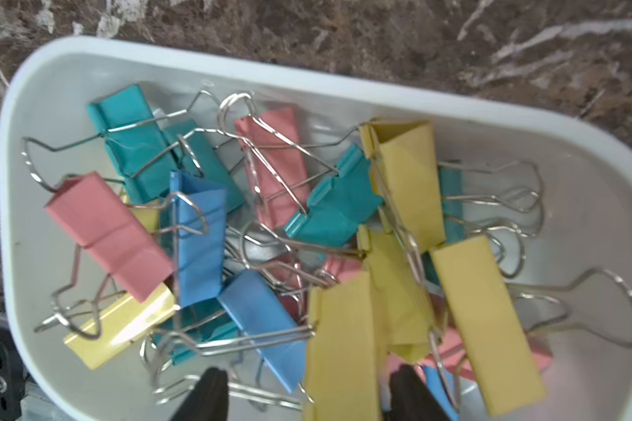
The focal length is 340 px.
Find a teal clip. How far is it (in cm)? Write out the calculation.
Location: (133, 144)
Opposite edges: (110, 157), (161, 132)
Apparent size = √((161 − 110)² + (157 − 132)²) = 57 px
Actual size ≈ 2.7 cm
Depth = focal length × actual size ÷ apparent size = 340 × 2.7 ÷ 57 = 16.1 cm
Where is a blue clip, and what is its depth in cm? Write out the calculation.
Location: (341, 202)
Opposite edges: (317, 186), (362, 223)
Apparent size = √((362 − 317)² + (223 − 186)²) = 58 px
Actual size ≈ 2.6 cm
Depth = focal length × actual size ÷ apparent size = 340 × 2.6 ÷ 58 = 15.2 cm
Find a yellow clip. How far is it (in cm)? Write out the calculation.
Location: (472, 282)
Opposite edges: (460, 335), (516, 314)
Apparent size = √((516 − 460)² + (335 − 314)²) = 60 px
Actual size ≈ 1.8 cm
Depth = focal length × actual size ÷ apparent size = 340 × 1.8 ÷ 60 = 10.2 cm
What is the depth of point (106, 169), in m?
0.18
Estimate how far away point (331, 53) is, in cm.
16.5
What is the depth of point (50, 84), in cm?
14.1
